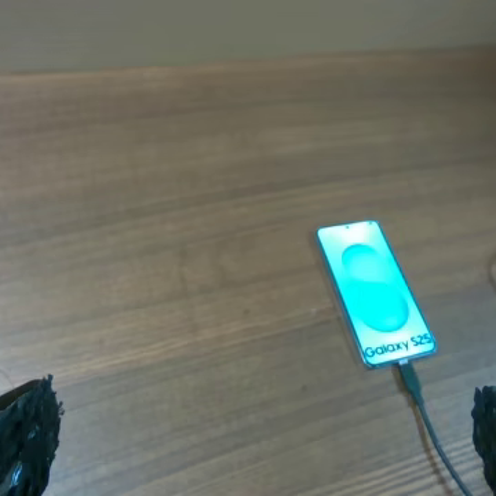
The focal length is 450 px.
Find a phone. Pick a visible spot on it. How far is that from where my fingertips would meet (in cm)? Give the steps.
Where the fingertips would meet: at (272, 407), depth ≈ 9.5 cm
Phone: at (383, 316), depth ≈ 40.4 cm
Ahead = object depth - fingertip depth = 40.4 - 9.5 = 30.9 cm
Right of the fingertips ≈ 9.8 cm
Down from the fingertips ≈ 2.7 cm
Straight-line distance = √(ahead² + right² + down²) = √(30.9² + 9.8² + 2.7²) = 32.5 cm
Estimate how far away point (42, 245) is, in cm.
40.1
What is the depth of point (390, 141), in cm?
55.5
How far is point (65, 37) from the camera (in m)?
0.51
